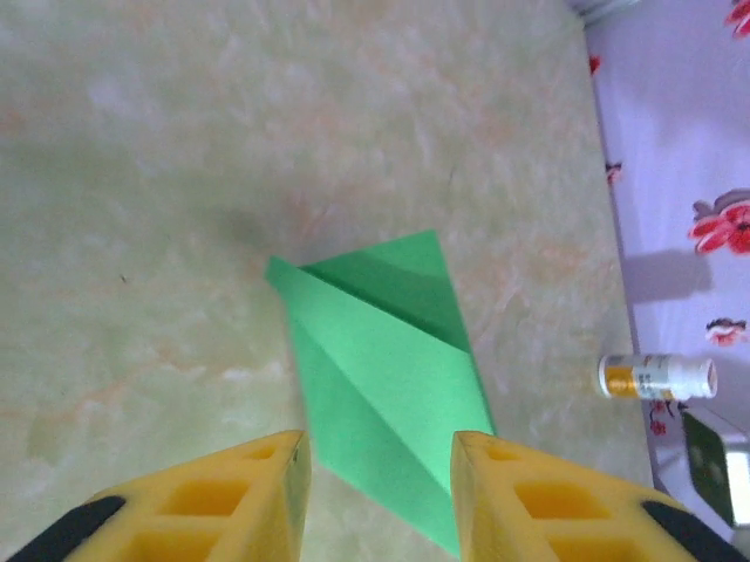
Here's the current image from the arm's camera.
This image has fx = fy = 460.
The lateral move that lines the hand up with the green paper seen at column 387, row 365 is 0.003 m to the right.
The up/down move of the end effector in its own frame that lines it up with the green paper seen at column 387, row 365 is 0.065 m down.
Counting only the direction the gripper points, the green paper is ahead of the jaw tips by 0.097 m.
